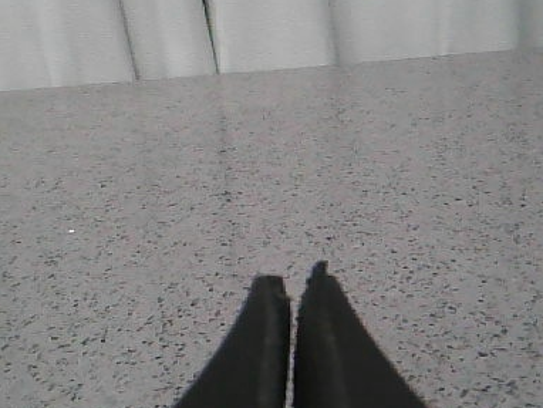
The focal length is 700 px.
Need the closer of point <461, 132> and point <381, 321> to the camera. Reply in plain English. Point <381, 321>, by the look of it.
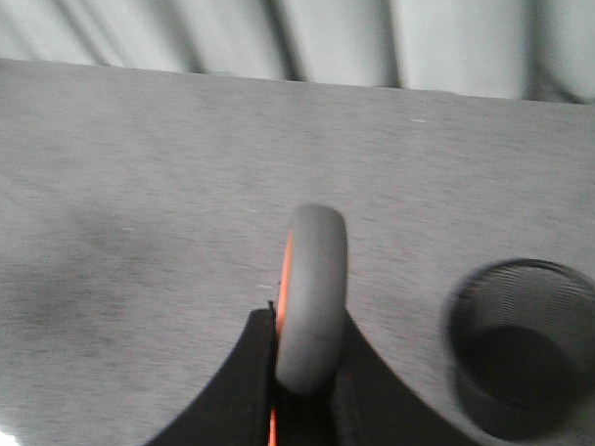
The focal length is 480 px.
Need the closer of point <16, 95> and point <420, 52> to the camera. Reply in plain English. Point <420, 52>, by the look of it.
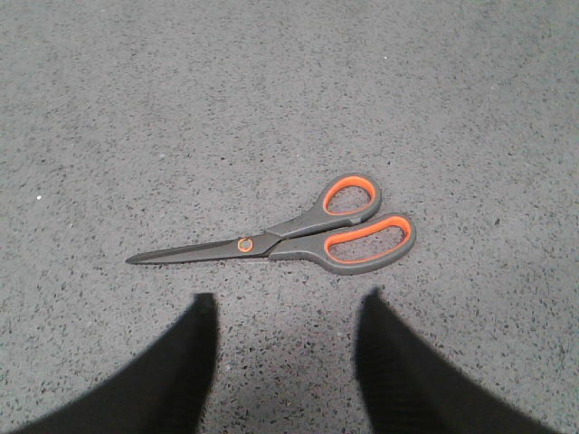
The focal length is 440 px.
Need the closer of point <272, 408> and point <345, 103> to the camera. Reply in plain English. Point <272, 408>, by the look of it.
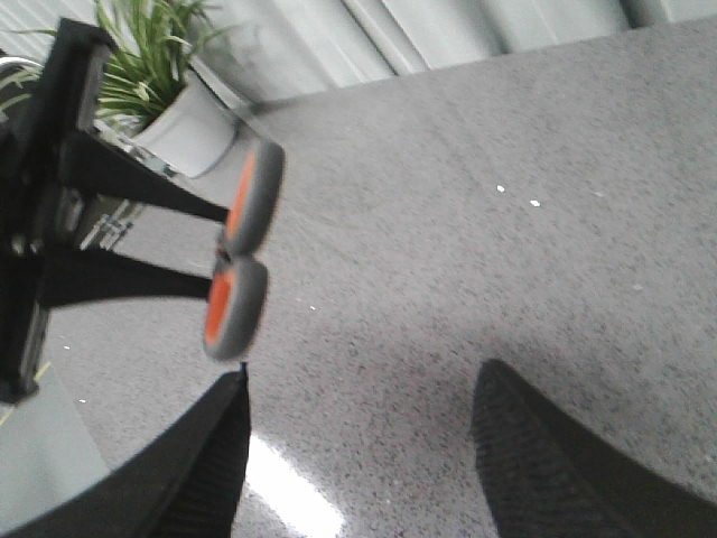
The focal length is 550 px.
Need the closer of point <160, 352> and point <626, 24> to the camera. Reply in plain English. Point <626, 24>, by the look of it.
